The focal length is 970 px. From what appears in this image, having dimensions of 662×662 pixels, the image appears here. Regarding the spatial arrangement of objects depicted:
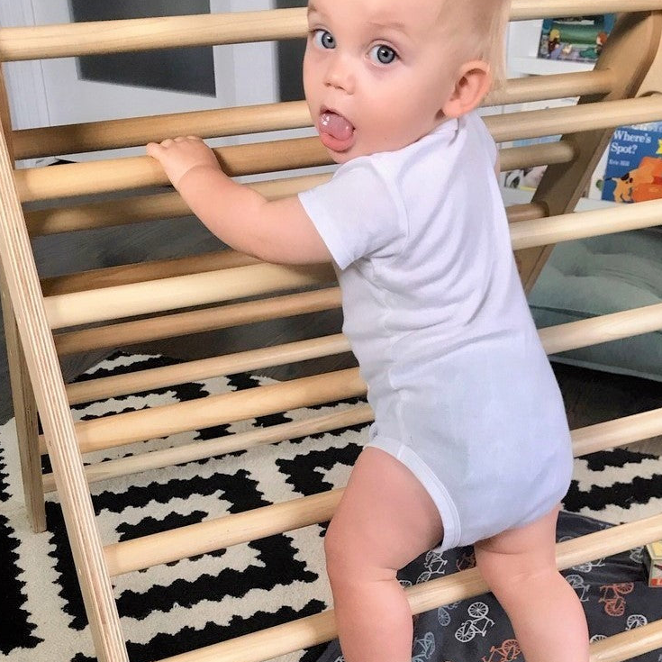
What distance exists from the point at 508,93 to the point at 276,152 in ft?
0.98

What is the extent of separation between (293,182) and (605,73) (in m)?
0.52

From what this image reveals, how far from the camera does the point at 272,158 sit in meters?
1.10

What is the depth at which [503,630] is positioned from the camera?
1459 millimetres

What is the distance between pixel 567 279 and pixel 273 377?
74 cm

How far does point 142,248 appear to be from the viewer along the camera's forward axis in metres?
3.09

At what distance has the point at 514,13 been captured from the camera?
107 centimetres

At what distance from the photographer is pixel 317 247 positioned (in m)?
0.90

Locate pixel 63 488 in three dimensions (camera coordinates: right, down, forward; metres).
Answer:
(-0.25, 0.15, 0.93)

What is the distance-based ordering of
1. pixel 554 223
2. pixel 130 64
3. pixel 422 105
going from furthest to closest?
1. pixel 130 64
2. pixel 554 223
3. pixel 422 105

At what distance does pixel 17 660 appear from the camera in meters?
1.47

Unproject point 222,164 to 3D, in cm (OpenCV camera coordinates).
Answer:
(-11, -18, 105)

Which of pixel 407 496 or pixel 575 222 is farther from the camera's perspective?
pixel 575 222

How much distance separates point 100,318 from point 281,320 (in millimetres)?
1654

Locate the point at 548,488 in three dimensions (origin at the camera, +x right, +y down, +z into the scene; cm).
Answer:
(22, 16, 98)

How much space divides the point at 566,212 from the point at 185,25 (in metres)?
0.75

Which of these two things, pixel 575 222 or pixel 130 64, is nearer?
pixel 575 222

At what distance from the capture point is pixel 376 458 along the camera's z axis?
97 cm

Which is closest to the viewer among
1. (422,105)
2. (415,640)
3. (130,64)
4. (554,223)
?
(422,105)

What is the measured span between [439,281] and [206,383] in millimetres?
1407

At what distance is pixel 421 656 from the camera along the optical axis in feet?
4.63

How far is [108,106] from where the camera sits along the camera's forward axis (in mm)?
3886

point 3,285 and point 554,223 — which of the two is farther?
point 3,285
